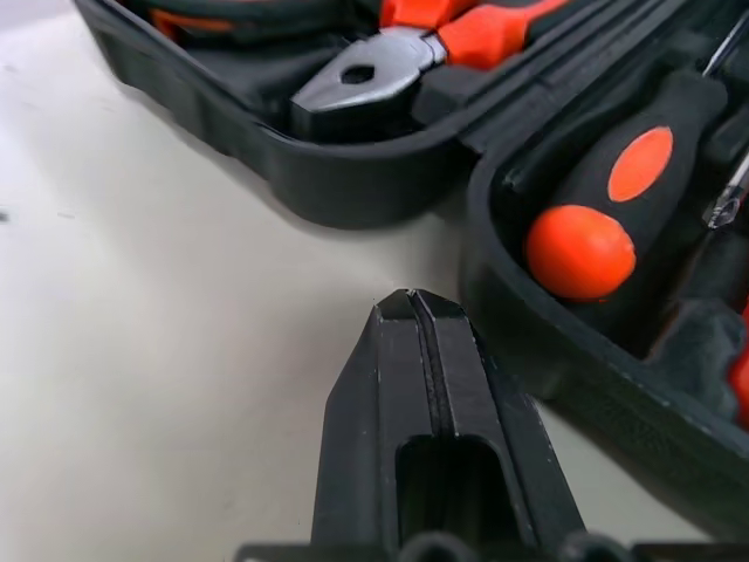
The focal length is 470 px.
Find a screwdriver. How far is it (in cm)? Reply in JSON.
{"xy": [620, 196], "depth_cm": 9.6}
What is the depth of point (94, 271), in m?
0.11
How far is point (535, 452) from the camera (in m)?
0.06
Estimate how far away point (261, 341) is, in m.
0.10
